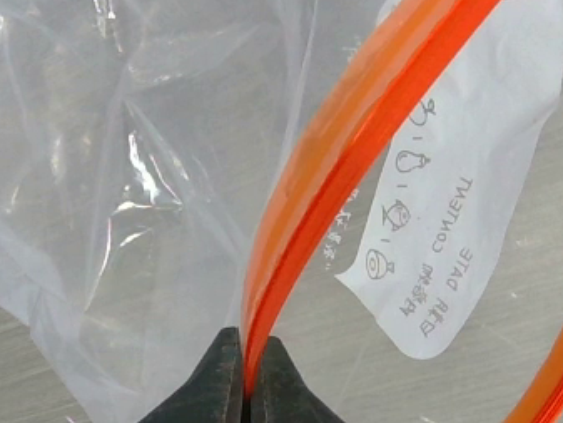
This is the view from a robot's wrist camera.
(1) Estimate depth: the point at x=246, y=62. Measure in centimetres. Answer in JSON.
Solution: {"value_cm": 29.8}
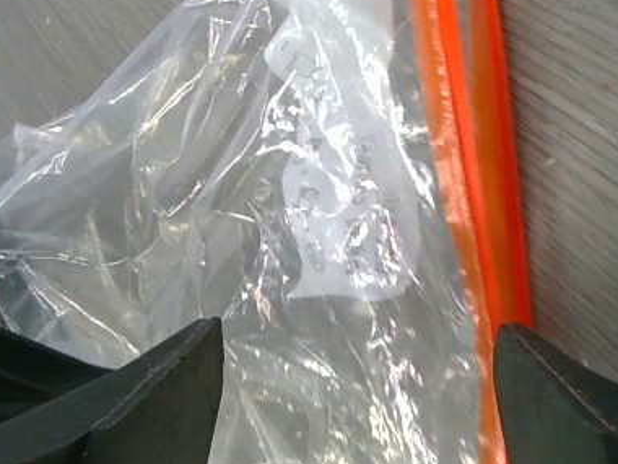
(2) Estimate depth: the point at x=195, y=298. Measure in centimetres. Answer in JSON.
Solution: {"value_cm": 28.6}
